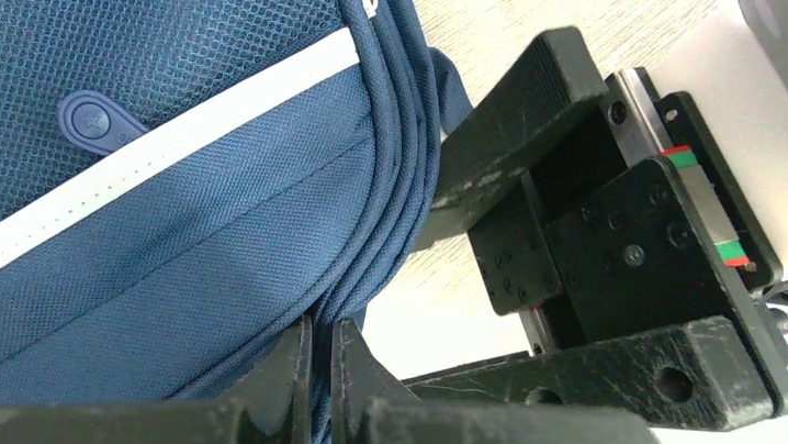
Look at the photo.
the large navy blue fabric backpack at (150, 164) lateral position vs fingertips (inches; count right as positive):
-1.6
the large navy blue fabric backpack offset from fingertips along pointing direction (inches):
0.4
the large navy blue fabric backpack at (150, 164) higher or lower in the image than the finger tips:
higher
